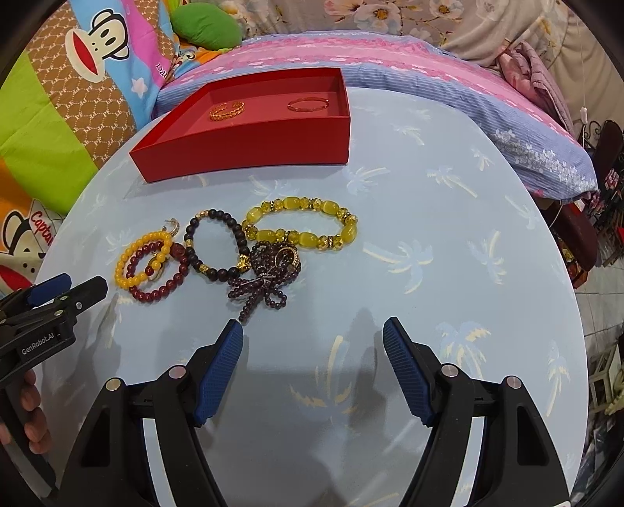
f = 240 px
1. Of the table at [468, 234] and the tray at [250, 152], which has the smaller depth?
I'd say the table.
2. How far apart are the table at [468, 234] and the surface at [144, 140] in real space, point to point, in centimetres?
I get 35.3 cm.
3. From the camera, how far is the surface at [405, 388], in centimetres?
It's roughly 8.3 cm from the lens.
4. Estimate the distance between the camera and the surface at [450, 329]. Report lengths in centimetres.
12.9 cm or so.
